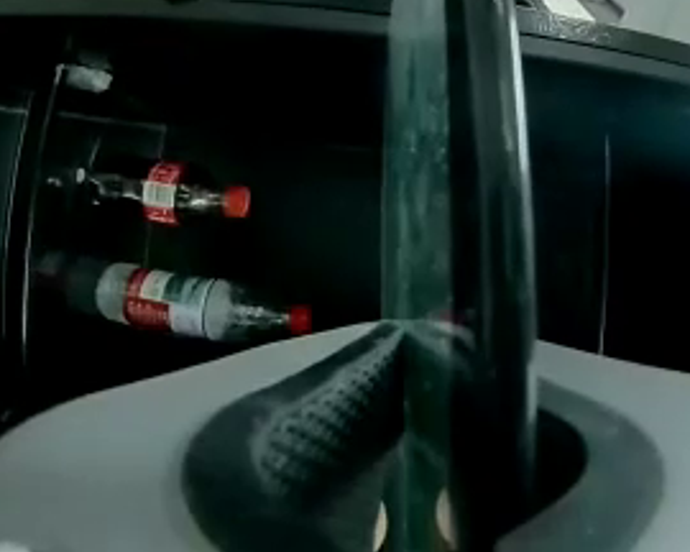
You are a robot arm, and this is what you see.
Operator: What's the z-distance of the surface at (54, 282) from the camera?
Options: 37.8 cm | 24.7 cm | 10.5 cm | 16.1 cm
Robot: 37.8 cm
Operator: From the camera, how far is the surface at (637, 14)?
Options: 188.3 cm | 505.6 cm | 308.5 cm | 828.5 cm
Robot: 188.3 cm
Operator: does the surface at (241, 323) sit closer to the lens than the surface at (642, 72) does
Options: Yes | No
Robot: No
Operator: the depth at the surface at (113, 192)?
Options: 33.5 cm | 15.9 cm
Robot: 33.5 cm
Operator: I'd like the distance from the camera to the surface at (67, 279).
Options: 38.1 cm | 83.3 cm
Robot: 38.1 cm
